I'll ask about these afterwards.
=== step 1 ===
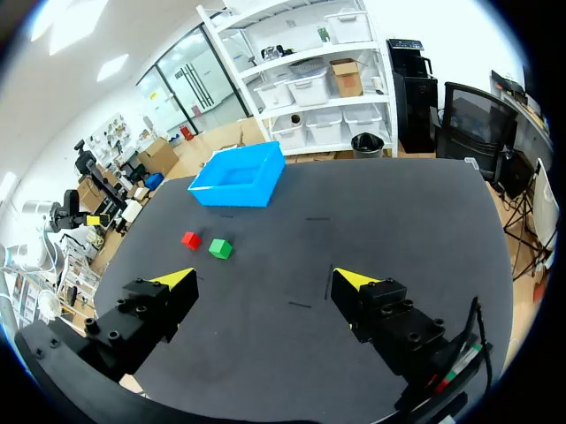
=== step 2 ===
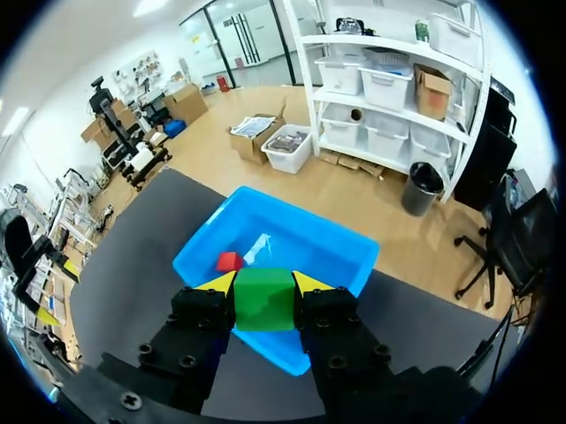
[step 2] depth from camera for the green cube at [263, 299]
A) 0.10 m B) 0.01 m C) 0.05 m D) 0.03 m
A
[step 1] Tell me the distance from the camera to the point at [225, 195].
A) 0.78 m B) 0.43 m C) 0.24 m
B
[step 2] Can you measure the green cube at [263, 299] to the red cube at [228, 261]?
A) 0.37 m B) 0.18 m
B
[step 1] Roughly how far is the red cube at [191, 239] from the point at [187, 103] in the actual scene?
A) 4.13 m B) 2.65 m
A
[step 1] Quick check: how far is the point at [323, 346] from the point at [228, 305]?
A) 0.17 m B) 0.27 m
A
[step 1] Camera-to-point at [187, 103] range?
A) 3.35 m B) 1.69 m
A
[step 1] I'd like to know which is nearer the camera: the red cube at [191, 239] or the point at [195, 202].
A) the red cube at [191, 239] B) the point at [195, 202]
A
